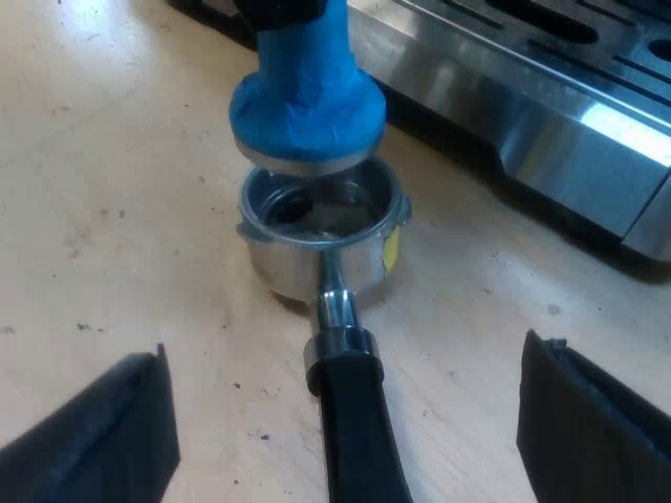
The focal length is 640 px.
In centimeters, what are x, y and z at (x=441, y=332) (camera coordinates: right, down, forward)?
(3.7, 2.7, 24.5)

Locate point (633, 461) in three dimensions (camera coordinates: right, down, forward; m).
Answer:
(0.035, 0.024, 0.078)

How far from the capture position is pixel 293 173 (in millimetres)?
205

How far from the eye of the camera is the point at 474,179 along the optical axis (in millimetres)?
301

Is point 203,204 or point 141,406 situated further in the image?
point 203,204

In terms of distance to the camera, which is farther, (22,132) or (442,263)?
(22,132)

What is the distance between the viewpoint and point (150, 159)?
29.4cm

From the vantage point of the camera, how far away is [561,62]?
0.266m

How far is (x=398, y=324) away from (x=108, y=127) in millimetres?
170

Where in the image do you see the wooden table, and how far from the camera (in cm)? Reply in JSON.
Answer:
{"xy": [105, 210], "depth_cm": 27.3}

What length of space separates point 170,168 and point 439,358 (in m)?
0.149

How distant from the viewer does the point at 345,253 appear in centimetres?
21.7

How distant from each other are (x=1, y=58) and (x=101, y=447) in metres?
0.322

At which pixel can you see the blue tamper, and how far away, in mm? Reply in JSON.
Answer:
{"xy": [306, 100], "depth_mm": 193}

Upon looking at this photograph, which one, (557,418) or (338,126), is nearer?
(557,418)

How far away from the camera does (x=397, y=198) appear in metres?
0.231

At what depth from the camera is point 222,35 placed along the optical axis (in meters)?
0.360

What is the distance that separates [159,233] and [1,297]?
0.063 m

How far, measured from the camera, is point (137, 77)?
33.1 cm

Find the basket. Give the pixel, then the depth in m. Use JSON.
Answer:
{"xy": [323, 225], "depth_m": 0.254}
